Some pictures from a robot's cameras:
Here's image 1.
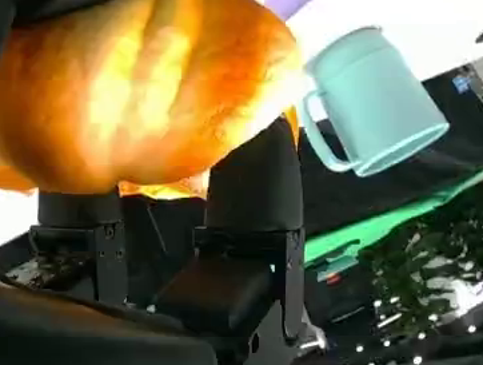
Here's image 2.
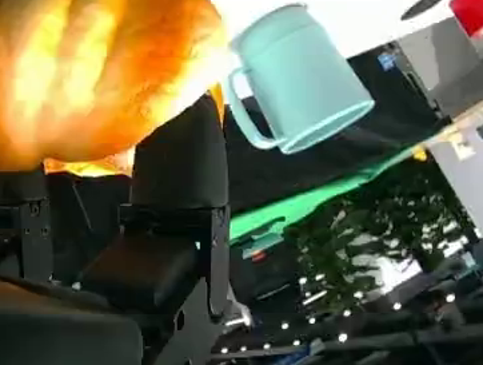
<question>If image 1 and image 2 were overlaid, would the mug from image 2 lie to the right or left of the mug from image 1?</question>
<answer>Left.</answer>
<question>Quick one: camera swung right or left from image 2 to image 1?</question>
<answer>Left.</answer>
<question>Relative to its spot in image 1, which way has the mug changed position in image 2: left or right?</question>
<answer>Left.</answer>
